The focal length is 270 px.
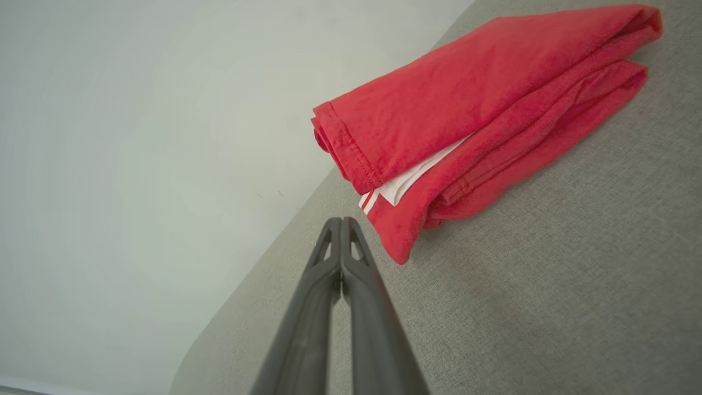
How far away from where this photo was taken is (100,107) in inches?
19.34

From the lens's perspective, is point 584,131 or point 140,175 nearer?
point 584,131

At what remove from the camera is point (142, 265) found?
678mm

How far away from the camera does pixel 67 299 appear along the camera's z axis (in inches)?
27.47

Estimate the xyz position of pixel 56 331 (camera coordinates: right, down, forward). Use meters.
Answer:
(-0.875, 0.404, 0.748)

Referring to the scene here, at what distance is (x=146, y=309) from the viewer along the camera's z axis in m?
0.755

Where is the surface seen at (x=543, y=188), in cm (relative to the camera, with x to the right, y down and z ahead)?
(11.4, -0.4, 15.7)

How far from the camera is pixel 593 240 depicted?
12.7 cm

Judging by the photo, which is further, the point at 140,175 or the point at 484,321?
the point at 140,175

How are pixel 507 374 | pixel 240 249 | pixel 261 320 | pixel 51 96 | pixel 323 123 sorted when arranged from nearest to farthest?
pixel 507 374 → pixel 323 123 → pixel 261 320 → pixel 51 96 → pixel 240 249

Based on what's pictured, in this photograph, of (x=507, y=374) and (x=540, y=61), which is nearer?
(x=507, y=374)

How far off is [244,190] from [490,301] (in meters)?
0.573

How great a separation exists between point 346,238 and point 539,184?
0.137 meters

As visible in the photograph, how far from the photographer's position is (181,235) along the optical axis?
653 millimetres

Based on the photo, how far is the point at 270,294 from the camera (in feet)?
1.193

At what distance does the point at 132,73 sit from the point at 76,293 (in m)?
0.634

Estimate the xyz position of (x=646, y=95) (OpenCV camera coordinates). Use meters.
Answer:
(0.162, -0.055, 0.138)

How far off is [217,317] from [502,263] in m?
0.570

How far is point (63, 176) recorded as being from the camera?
21.28 inches

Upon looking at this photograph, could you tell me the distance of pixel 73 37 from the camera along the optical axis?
16.96 inches

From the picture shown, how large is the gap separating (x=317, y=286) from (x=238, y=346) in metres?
0.370

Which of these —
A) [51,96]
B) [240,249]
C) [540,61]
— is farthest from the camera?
[240,249]

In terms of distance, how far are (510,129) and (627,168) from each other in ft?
0.191
